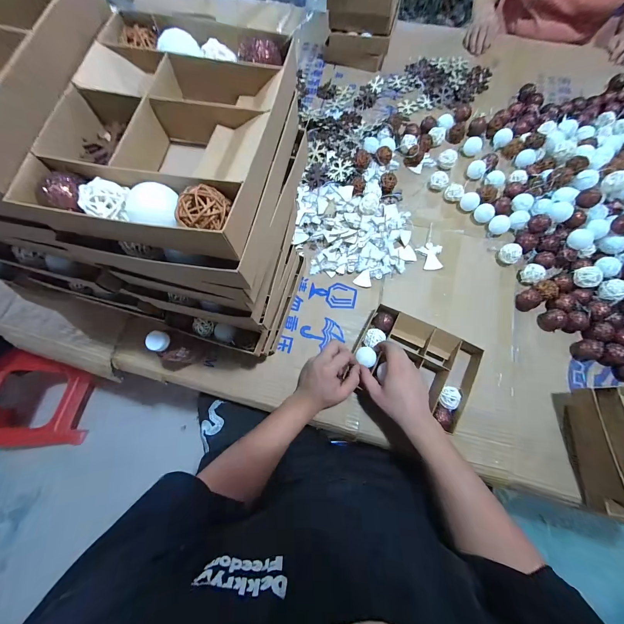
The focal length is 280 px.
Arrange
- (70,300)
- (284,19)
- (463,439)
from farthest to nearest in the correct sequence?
(284,19) > (70,300) > (463,439)

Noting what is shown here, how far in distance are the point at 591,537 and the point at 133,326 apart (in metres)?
1.822

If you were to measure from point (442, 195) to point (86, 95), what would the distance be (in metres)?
0.657

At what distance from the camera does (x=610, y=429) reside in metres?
0.436

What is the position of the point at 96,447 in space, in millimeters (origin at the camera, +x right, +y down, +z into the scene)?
(-880, 553, 1150)

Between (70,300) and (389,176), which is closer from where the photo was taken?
(70,300)

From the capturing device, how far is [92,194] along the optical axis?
200 mm

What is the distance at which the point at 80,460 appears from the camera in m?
1.149

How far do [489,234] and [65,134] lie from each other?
71.4 centimetres

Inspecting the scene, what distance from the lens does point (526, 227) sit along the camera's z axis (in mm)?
597

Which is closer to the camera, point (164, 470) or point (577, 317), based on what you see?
point (577, 317)

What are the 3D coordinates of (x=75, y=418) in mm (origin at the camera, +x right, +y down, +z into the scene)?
(-994, 449, 1184)

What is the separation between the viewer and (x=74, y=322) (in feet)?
1.920

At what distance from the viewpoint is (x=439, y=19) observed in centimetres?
190.6

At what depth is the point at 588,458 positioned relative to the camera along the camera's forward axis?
475 millimetres

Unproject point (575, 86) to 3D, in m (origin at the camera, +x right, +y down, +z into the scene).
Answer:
(0.731, -0.624, 0.781)

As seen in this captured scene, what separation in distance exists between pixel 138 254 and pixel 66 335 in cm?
51.6

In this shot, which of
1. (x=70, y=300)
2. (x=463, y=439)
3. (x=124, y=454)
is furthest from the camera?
(x=124, y=454)

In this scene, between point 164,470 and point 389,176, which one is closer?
point 389,176

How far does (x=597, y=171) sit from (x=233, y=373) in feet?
2.825

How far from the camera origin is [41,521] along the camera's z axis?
112.1cm

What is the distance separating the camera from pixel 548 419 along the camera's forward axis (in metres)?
0.506

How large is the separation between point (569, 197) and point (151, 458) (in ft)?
5.200
